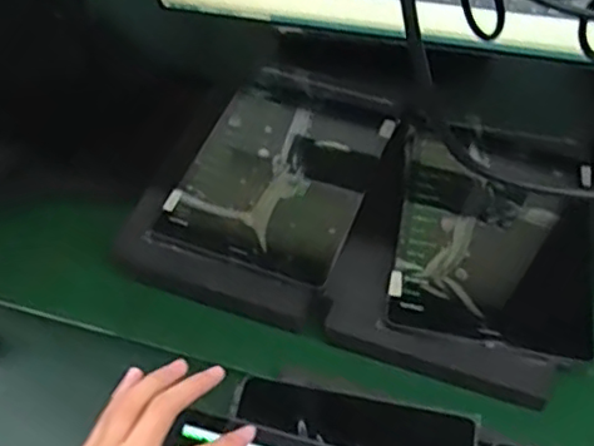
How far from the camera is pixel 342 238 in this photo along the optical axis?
613 millimetres

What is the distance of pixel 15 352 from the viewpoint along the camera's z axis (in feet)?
2.005

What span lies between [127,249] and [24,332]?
0.391ft

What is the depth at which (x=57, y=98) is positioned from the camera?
0.723 m

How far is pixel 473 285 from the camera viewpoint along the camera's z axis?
590 mm

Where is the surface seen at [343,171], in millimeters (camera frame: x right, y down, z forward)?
(43, -48, 659)

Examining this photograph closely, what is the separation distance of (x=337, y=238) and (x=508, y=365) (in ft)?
0.561

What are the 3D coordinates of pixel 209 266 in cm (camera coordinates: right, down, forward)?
(-7.3, 3.6, 59.4)

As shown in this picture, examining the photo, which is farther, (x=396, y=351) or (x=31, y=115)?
(x=31, y=115)

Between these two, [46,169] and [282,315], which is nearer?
[282,315]

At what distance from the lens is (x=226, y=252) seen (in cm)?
59.7

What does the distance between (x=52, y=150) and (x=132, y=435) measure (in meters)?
0.429

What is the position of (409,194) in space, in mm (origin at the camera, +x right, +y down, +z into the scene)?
(100, -25, 641)

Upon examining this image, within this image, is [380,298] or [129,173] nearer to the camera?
[380,298]

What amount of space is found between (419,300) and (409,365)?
0.179 ft

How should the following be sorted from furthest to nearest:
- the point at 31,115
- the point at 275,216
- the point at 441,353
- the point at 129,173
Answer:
1. the point at 129,173
2. the point at 31,115
3. the point at 275,216
4. the point at 441,353

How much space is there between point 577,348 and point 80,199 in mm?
508

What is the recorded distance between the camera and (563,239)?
616mm

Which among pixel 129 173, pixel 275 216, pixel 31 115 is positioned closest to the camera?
pixel 275 216

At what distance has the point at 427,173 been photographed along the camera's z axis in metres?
0.657

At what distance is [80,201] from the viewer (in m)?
0.761

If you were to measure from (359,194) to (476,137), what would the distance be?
137 millimetres

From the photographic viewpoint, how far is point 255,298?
59.0cm
